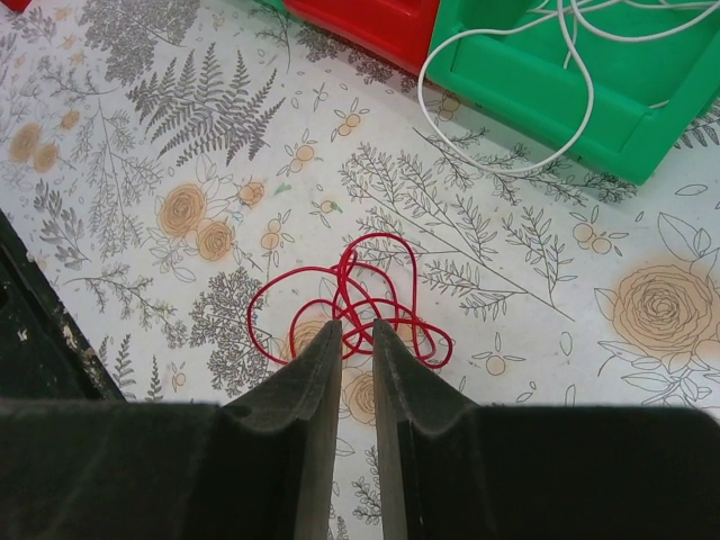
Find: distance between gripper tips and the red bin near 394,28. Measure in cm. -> 17.3 centimetres
